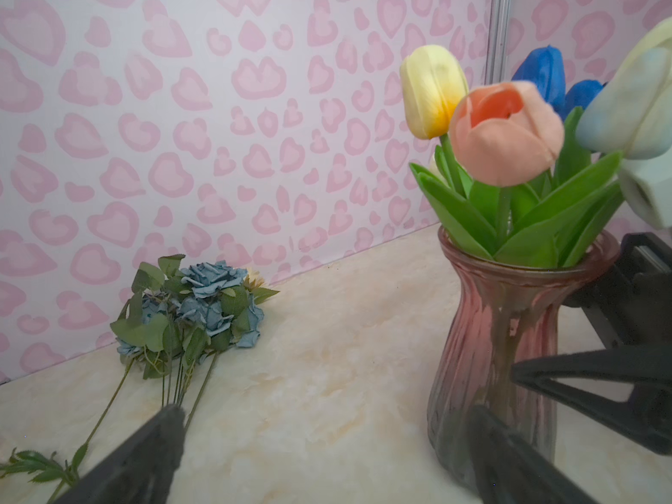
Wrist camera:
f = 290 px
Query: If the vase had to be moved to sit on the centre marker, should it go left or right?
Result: Left.
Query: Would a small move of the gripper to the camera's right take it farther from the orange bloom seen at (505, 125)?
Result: No.
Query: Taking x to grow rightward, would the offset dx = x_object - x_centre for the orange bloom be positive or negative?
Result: Positive.
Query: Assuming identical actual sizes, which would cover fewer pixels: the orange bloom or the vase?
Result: The vase.
